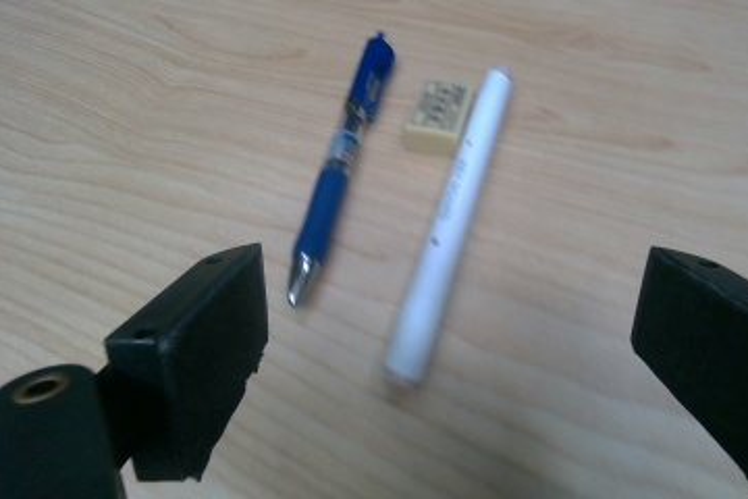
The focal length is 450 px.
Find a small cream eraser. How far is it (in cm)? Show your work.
Pixel: (437, 102)
Opposite edges: (414, 109), (463, 126)
Apparent size = sqrt((463 - 414)^2 + (126 - 109)^2) = 52 px
Physical size ≈ 2.1 cm
Depth = focal length * physical size / apparent size = 450 * 2.1 / 52 = 18.2 cm
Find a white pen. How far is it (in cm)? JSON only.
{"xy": [449, 219], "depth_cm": 15.5}
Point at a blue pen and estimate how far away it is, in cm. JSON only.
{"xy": [341, 163], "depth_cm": 17.3}
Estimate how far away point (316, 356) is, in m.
0.14
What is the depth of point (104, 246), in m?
0.17
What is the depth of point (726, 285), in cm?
7.5
